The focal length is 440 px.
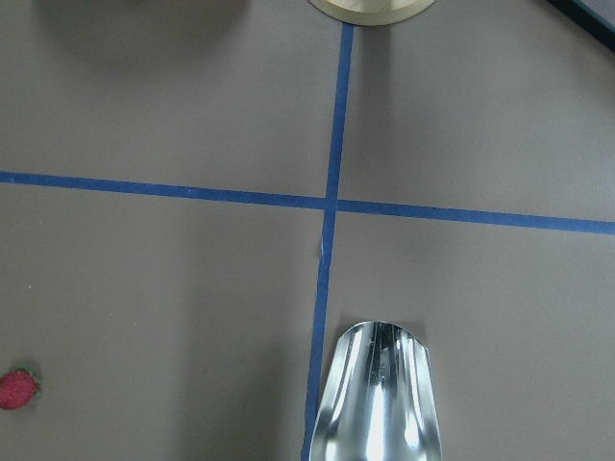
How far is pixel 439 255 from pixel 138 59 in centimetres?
31.7

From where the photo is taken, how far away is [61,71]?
40.4 cm

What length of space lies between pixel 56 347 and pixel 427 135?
0.372 m

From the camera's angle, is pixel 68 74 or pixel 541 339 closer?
pixel 541 339

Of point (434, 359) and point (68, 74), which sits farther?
point (68, 74)

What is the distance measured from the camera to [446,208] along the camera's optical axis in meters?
0.374

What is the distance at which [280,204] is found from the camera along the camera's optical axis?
38.4 centimetres

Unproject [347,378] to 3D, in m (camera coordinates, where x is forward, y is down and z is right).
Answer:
(0.359, 0.121, 0.031)

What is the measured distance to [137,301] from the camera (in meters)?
0.388

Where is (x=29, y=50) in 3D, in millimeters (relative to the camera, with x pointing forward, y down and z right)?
(408, -165, -258)

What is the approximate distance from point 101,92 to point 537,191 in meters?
0.390

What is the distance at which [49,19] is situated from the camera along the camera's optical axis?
1.338 ft

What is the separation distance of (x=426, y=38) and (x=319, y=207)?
173 millimetres

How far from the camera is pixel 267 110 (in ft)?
1.277

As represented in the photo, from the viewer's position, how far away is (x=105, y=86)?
1.314 ft

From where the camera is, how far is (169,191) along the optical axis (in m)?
0.391

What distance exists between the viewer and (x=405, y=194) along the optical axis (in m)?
0.377

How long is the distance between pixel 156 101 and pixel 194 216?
110 mm

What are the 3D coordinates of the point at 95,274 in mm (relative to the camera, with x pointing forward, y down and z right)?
(392, 40, -188)

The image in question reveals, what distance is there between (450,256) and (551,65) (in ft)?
0.601
